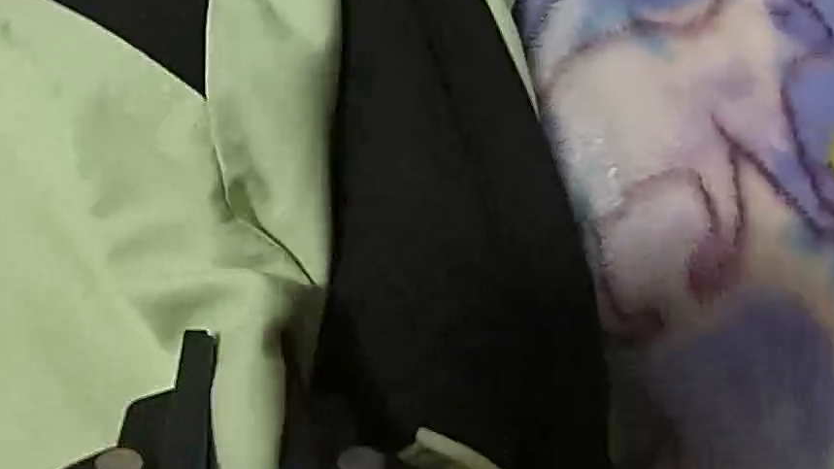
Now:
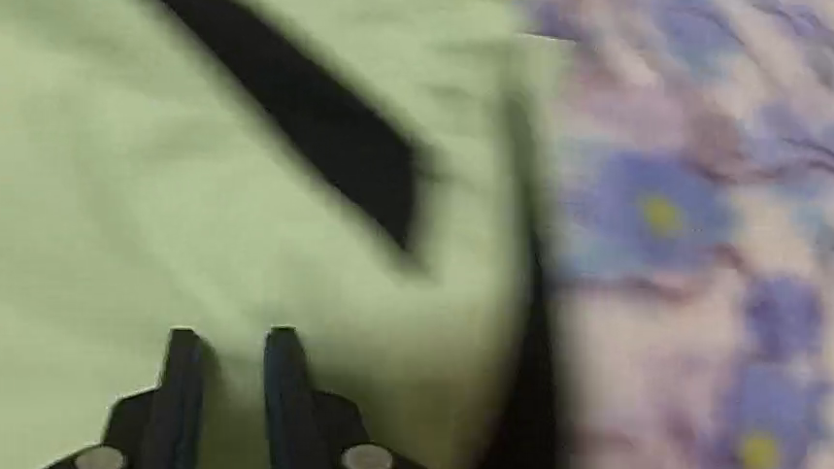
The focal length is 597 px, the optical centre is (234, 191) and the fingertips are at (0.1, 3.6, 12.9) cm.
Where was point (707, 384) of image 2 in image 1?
[758, 99]
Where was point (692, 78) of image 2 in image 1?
out of view
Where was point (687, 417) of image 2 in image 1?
[748, 138]
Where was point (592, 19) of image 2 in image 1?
out of view
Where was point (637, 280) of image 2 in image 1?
[641, 23]
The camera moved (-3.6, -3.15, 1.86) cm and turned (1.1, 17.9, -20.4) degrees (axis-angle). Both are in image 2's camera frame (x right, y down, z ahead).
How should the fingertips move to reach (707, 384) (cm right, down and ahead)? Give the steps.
Match in image 1: (758, 99)
Lens distortion: too large to triangulate
Depth ≈ 11.3 cm
Right of the camera ≈ 12.4 cm
Down from the camera ≈ 5.0 cm
From the fingertips = (right, down, depth) − fingertips = (12.4, 5.0, 11.3) − (0.1, 3.6, 12.9) = (12.3, 1.4, -1.6) cm
Between the fingers? no
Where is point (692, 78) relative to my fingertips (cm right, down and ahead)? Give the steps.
Match in image 1: out of view, so can't triangulate
Depth ≈ 15.6 cm
Right of the camera ≈ 15.6 cm
Down from the camera ≈ -3.9 cm
From the fingertips = (right, down, depth) − fingertips = (15.6, -3.9, 15.6) − (0.1, 3.6, 12.9) = (15.5, -7.5, 2.7) cm
Between the fingers? no
